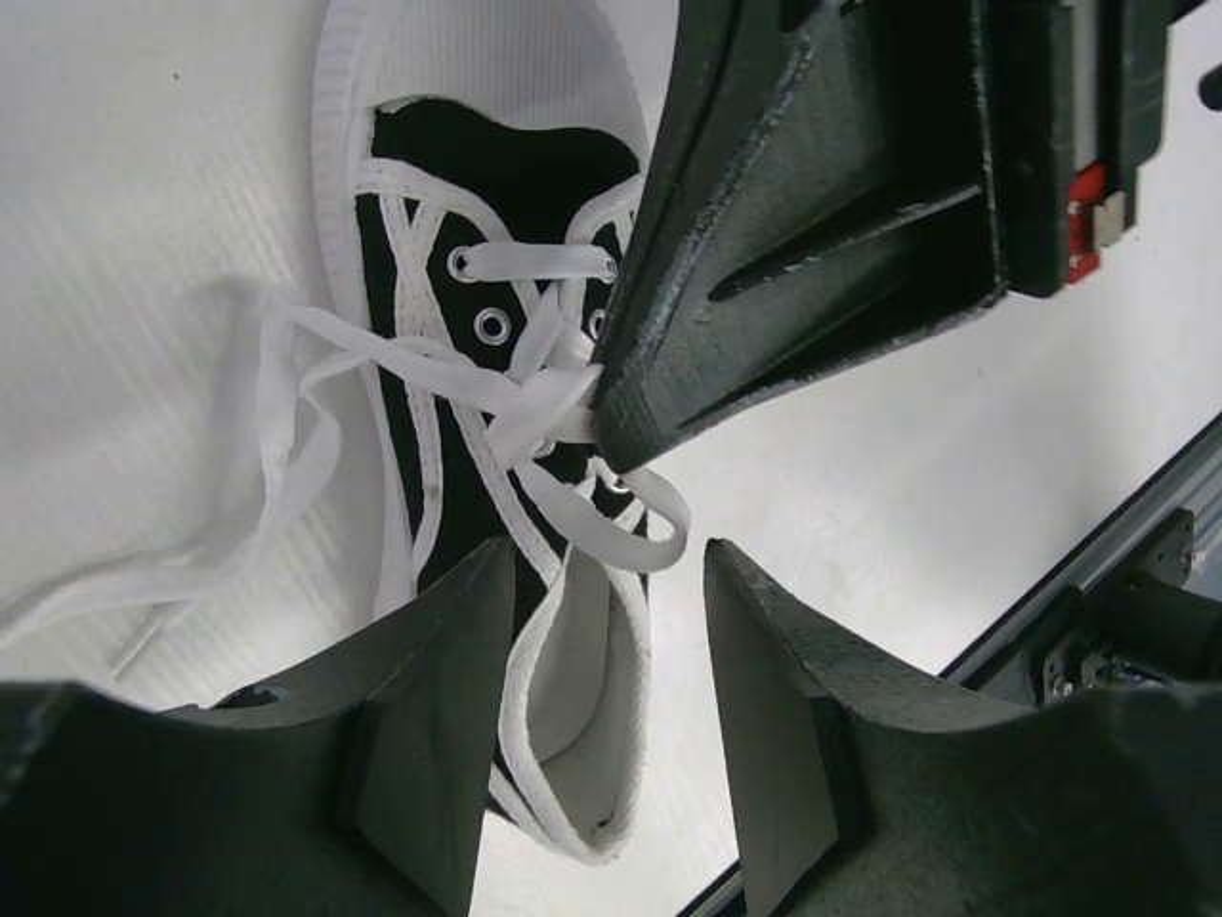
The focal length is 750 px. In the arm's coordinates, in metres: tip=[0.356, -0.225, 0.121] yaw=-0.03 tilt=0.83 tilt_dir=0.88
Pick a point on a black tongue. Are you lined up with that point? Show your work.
Black tongue: at (537, 176)
Spot straight below the gripper: (602, 553)
Offset right in the picture ≈ 0.019 m, after correcting for the viewing angle (in raw pixels, the point is left of the landing spot)
Offset up in the picture ≈ 0.079 m
Picture right, in the arm's axes = (cos(yaw), sin(yaw)) = (cos(-0.03), sin(-0.03)) = (1.000, -0.030)
Picture up, in the arm's axes = (-sin(yaw), cos(yaw)) = (0.030, 1.000)
Move = offset right × picture right + offset up × picture up = 0.019 × (1.000, -0.030) + 0.079 × (0.030, 1.000) = (0.021, 0.078) m
New position = tip + move = (0.356, -0.225) + (0.021, 0.078) = (0.377, -0.147) m
Distance to move = √(0.021² + 0.078²) = 0.081 m
Lined up (within 0.02 m)? 0.081 ≥ 0.02, so no
